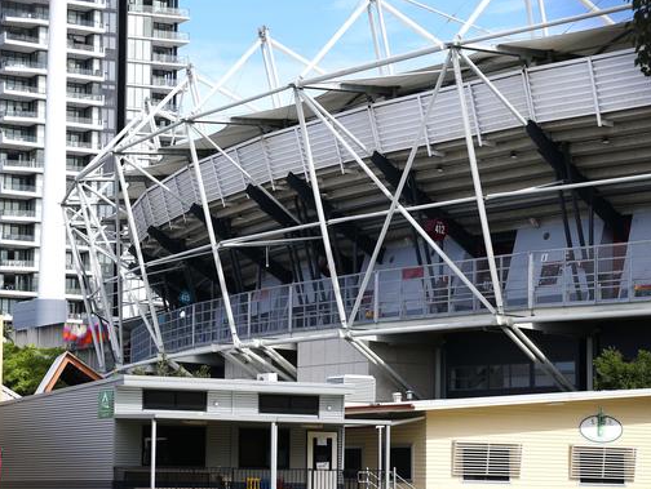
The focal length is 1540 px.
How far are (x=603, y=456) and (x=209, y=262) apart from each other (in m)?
36.4

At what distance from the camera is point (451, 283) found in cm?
5686

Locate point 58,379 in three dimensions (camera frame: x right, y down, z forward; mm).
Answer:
(-12015, 6109, 69034)

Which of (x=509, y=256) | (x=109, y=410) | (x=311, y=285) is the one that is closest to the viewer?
(x=109, y=410)

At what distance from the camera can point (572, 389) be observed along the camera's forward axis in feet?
180

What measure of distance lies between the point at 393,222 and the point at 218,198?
9185 millimetres

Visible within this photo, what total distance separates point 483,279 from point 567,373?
4.57 metres

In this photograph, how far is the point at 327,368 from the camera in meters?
61.7

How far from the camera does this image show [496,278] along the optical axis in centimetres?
5223

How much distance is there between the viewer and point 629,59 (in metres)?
51.5

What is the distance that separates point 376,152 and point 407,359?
817cm

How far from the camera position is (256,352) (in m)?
65.8

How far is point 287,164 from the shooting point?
64.3 metres

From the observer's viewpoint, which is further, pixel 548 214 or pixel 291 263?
pixel 291 263

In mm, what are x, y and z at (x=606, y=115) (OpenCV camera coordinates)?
(9599, -4413, 52931)

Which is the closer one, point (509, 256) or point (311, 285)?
point (509, 256)

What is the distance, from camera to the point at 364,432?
48215 mm

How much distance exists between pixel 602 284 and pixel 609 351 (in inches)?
105

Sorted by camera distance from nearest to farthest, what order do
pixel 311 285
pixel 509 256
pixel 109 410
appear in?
pixel 109 410, pixel 509 256, pixel 311 285

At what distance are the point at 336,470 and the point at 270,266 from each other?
2797 cm

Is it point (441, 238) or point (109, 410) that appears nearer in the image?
point (109, 410)

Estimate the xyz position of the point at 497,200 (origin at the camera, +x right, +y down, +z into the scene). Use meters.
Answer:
(6.65, -1.69, 59.58)

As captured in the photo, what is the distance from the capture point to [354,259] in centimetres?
6579
